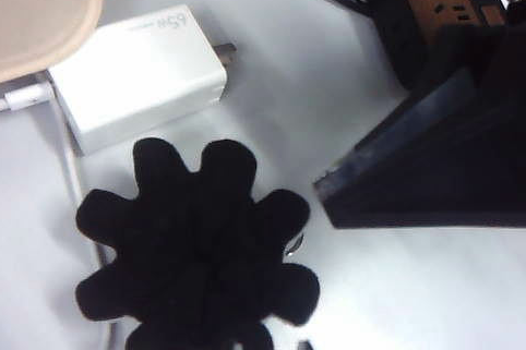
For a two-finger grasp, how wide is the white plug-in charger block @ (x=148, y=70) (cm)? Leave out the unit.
4.7
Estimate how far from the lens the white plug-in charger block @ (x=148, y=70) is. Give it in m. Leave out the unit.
0.213
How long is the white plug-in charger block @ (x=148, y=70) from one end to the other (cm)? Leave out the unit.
6.7
